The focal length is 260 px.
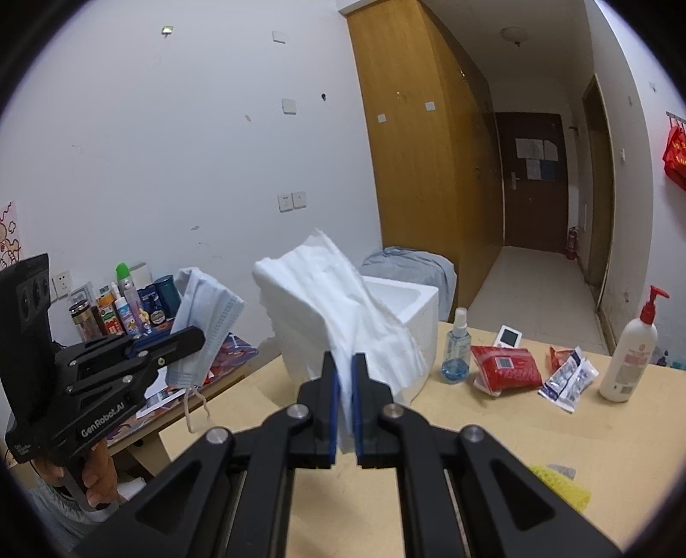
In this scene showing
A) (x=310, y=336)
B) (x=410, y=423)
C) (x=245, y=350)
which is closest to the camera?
(x=410, y=423)

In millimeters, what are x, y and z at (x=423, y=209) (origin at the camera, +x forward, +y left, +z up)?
(1603, -522, 541)

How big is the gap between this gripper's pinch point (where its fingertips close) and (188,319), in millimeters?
116

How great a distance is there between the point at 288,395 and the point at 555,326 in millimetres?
2043

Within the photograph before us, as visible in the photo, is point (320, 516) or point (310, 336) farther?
point (320, 516)

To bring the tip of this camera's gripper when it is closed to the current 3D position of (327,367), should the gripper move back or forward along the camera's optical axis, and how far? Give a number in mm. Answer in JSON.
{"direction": "back", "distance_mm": 27}

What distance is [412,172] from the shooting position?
1545 millimetres

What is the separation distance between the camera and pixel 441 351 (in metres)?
0.48

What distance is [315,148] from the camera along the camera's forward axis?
1306 mm

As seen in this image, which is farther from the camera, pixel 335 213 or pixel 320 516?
pixel 335 213

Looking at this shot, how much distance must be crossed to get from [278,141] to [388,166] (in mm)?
813

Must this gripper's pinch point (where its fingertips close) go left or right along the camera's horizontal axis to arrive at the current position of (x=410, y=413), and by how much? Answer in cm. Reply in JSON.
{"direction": "right", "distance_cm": 1.9}

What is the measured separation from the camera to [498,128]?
9.021ft

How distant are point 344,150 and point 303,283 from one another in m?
1.59

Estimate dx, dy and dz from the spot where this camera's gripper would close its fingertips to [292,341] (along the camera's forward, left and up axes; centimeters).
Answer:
(0.6, 2.8, 1.1)

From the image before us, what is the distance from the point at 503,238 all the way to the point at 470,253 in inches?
86.30

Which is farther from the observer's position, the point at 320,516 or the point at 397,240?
the point at 397,240

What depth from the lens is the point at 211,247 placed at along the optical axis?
0.99 metres

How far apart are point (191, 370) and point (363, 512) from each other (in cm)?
24.2

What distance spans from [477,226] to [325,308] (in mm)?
2165

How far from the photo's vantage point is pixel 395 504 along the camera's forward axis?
0.23 metres

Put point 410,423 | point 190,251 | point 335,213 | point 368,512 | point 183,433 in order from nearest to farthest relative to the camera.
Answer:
point 410,423 → point 368,512 → point 183,433 → point 190,251 → point 335,213

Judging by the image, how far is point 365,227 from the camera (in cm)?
175.5

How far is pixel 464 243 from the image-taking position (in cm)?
166.1

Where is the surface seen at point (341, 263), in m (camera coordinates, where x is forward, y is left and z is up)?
(0.157, 0.001, 0.017)

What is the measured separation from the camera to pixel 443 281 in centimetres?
152.7

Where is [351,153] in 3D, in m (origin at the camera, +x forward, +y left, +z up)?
(1.524, -0.051, 0.887)
